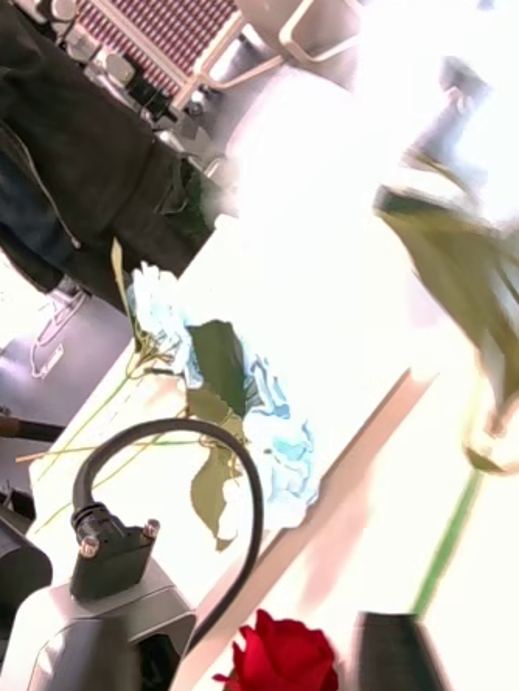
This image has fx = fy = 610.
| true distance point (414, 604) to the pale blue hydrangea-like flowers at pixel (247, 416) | 17.7 cm |
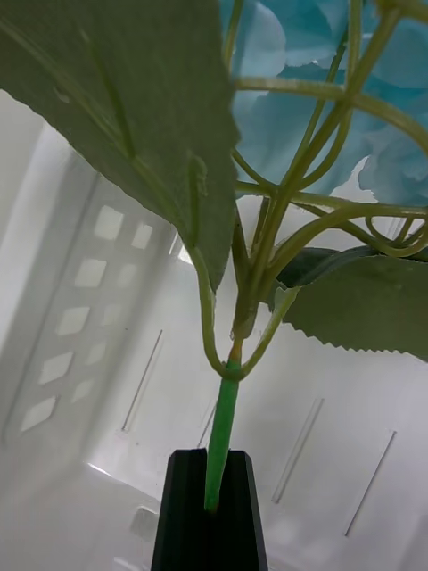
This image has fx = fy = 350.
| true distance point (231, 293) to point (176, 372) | 6.3 cm |
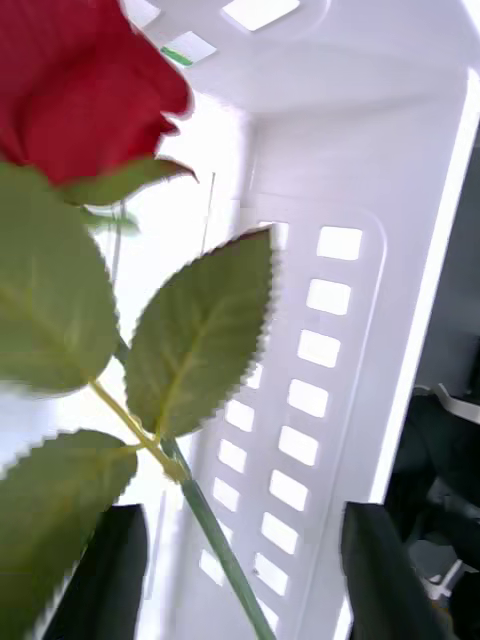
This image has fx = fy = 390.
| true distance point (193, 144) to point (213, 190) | 2.5 cm |
